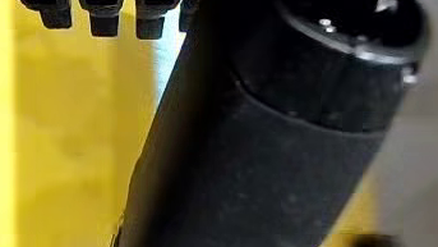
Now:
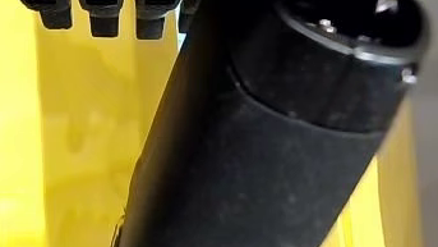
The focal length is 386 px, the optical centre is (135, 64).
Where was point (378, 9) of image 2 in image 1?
on the gripper
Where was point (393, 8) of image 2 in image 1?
on the gripper
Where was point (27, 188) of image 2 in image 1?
out of view
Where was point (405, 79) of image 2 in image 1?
on the gripper
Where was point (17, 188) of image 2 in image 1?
out of view
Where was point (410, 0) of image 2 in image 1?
on the gripper
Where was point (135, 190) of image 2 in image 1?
on the gripper
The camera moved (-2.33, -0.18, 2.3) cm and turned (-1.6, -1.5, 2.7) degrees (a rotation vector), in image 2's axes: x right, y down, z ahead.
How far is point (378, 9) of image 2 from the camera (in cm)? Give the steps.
Same point in image 1: it moves with the camera, so can't triangulate
Depth ≈ 6.2 cm
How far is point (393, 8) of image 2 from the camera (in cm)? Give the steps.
Same point in image 1: it moves with the camera, so can't triangulate
Depth ≈ 6.2 cm
